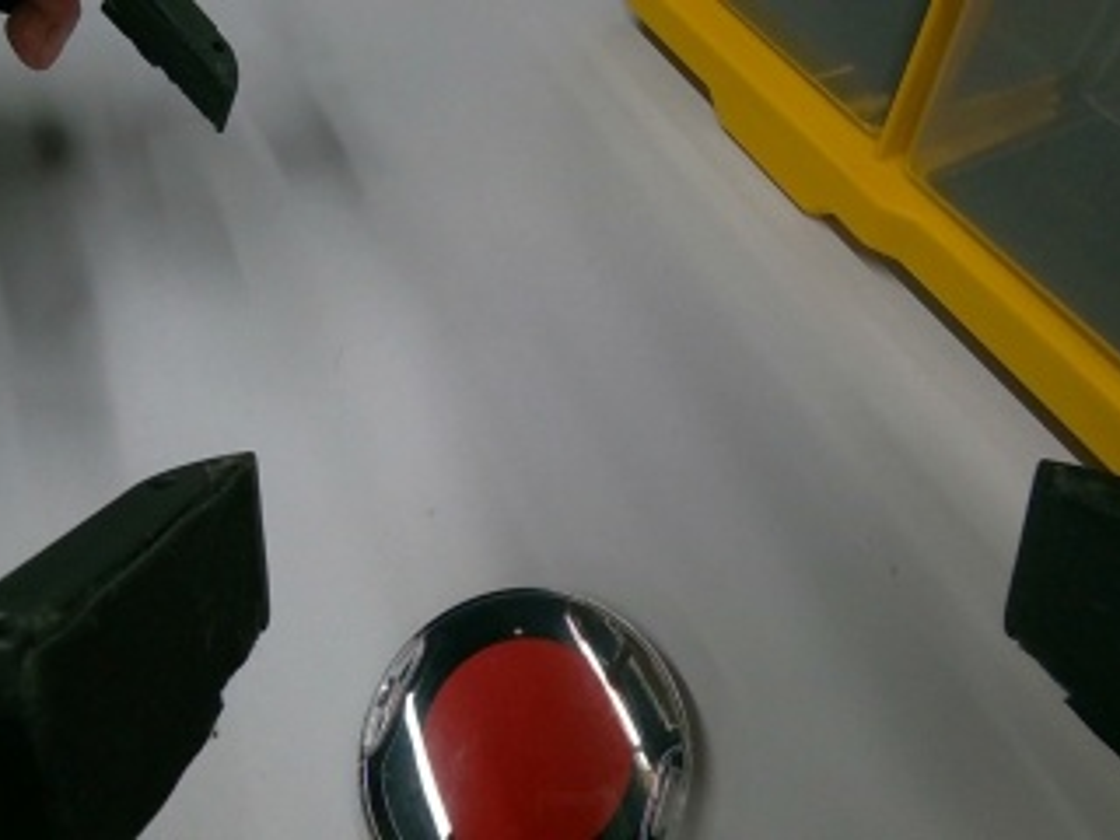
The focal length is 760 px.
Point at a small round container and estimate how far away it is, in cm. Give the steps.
Location: (526, 743)
Opposite edges: (369, 714), (687, 714)
Apparent size = 687 − 369 = 318 px
True size ≈ 6.2 cm
Depth = focal length × true size ÷ apparent size = 760 × 6.2 ÷ 318 = 14.8 cm
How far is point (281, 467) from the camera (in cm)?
18.8
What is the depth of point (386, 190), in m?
0.241
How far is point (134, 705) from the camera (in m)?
0.064
